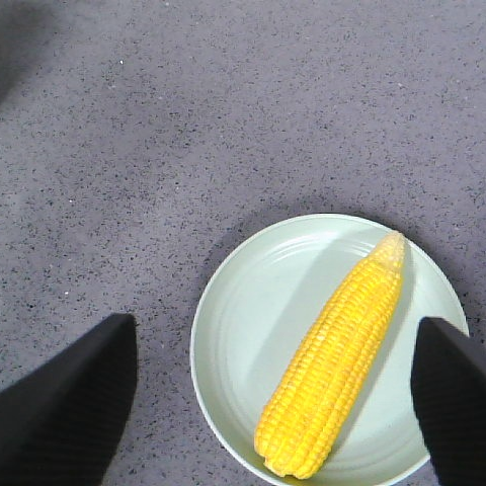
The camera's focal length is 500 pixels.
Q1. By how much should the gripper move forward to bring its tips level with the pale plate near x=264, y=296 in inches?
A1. Estimated 9.7 inches.

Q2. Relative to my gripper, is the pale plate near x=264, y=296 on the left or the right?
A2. Left, no doubt.

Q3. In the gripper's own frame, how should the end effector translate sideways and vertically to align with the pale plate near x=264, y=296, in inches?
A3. Move 0.4 inches left and 4.7 inches down.

